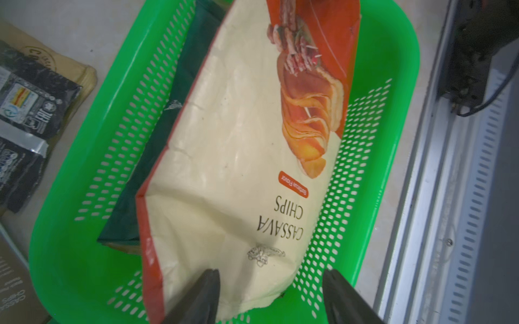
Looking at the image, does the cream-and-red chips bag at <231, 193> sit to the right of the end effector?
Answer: No
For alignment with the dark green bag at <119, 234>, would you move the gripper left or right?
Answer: left
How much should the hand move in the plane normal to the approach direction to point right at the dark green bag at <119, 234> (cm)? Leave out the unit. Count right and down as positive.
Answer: [-13.0, 3.4]
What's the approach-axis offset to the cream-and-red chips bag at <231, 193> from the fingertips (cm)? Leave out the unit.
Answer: 2.1
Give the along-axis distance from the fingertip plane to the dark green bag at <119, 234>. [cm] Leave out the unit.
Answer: 5.8
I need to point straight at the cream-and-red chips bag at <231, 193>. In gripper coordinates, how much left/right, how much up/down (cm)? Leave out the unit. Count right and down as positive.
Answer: [-1.8, -3.2]
